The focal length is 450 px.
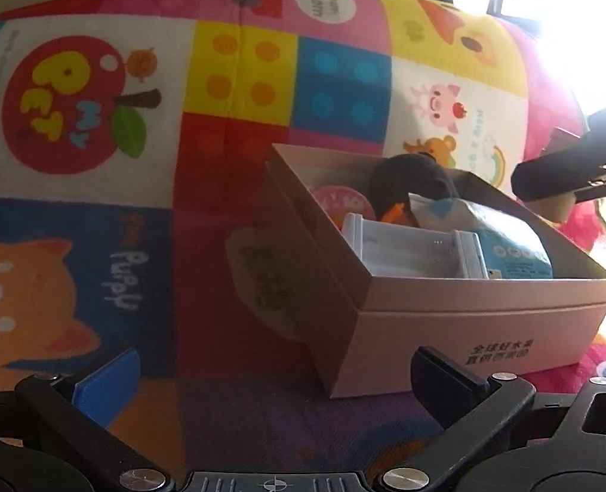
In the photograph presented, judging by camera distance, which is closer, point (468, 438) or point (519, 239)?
point (468, 438)

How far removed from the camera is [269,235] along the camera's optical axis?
0.317 metres

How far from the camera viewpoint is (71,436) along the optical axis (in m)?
0.068

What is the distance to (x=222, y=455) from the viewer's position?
163mm

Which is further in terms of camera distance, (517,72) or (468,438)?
(517,72)

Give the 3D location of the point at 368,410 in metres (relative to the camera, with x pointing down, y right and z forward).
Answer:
(0.078, 0.032, 0.202)

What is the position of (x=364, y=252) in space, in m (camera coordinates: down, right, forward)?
(0.003, 0.031, 0.225)

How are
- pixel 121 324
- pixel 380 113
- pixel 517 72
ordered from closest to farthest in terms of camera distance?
1. pixel 121 324
2. pixel 380 113
3. pixel 517 72

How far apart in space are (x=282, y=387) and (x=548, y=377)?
17.4 cm

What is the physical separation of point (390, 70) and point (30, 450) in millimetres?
445

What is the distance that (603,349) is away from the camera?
0.947 feet

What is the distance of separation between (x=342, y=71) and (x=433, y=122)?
11.3 centimetres

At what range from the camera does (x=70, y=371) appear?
0.587ft

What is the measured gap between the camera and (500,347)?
0.221m

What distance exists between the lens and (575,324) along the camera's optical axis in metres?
0.239

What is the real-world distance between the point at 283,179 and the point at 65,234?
0.158 m

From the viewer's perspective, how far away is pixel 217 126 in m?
0.380

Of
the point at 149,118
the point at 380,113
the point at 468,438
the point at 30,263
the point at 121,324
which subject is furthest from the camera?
the point at 380,113

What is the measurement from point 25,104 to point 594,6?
2.889 m

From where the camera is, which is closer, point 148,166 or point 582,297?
point 582,297

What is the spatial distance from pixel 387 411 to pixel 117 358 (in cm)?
13.6

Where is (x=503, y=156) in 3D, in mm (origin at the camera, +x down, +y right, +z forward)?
(-105, 239, 486)

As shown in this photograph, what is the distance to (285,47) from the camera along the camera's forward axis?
39.5cm
